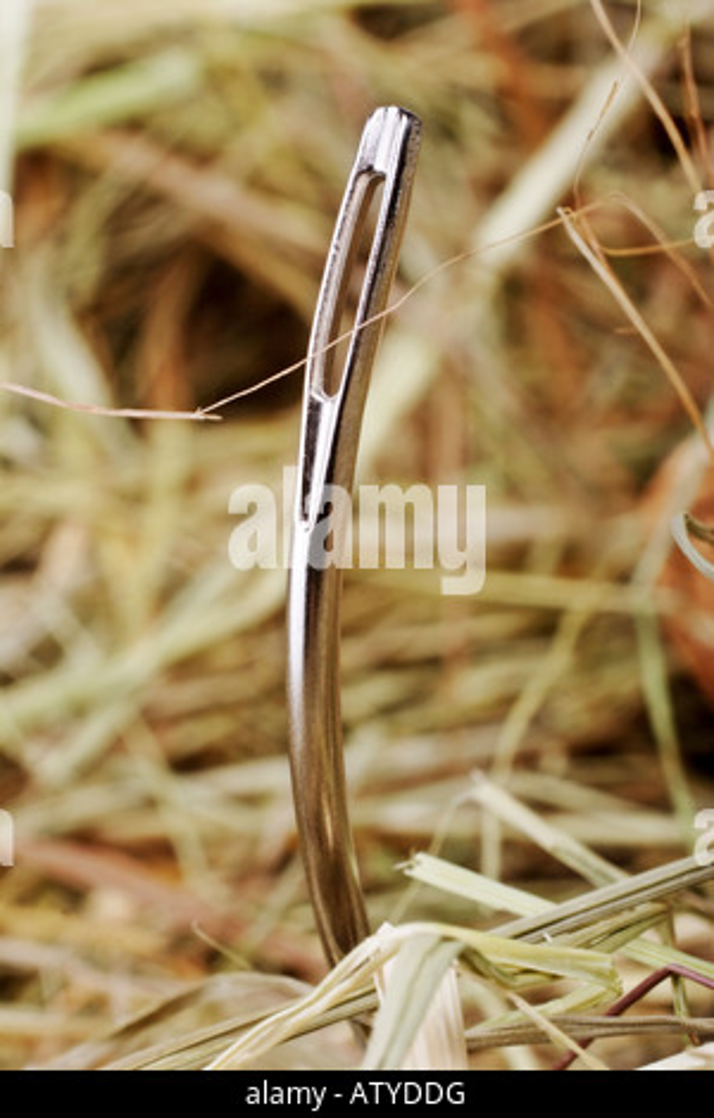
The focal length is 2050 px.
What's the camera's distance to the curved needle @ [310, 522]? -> 3.2 in
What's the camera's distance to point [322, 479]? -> 3.1 in
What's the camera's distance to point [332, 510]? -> 3.1 in
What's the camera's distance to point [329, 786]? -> 3.2 in
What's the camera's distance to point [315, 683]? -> 3.2 in
